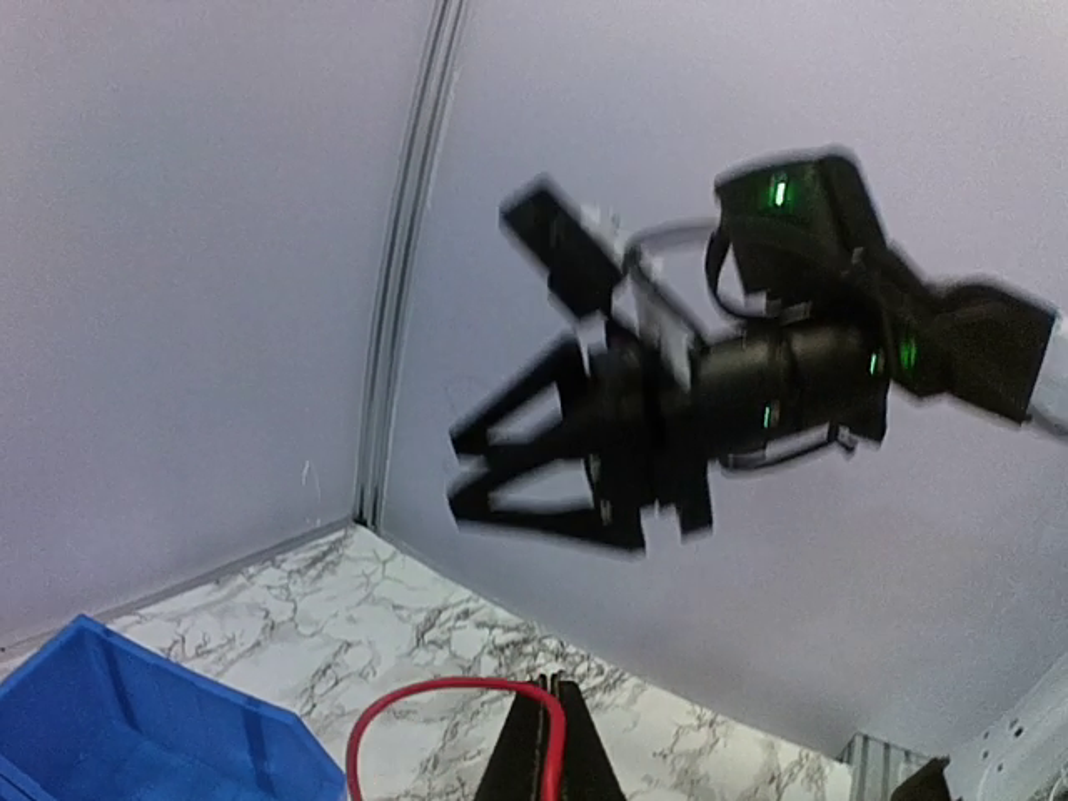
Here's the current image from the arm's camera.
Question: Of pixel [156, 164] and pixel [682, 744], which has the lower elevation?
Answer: Pixel [682, 744]

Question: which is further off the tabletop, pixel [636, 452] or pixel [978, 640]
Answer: Pixel [636, 452]

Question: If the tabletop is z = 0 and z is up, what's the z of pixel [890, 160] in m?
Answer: 0.578 m

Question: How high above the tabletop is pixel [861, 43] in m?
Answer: 0.694 m

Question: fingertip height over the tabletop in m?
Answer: 0.343 m

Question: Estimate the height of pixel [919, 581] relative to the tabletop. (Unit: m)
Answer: 0.197 m

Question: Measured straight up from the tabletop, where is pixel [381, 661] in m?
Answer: 0.000 m

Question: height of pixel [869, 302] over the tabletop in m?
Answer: 0.429 m

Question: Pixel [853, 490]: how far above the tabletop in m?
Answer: 0.264 m

